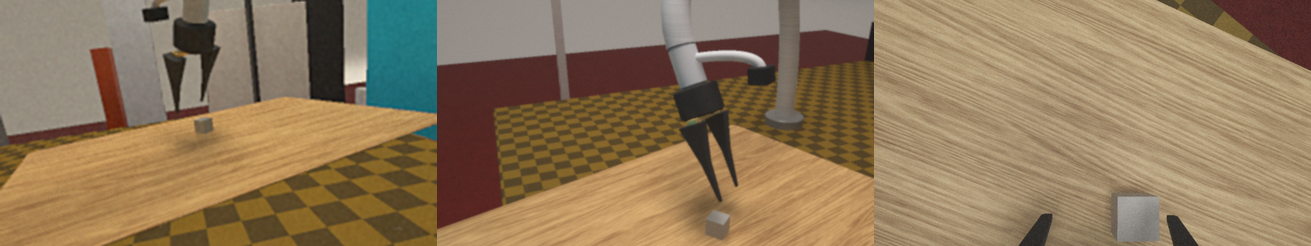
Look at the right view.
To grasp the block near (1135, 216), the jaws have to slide right.
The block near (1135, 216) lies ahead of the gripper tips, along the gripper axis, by 1.0 in.
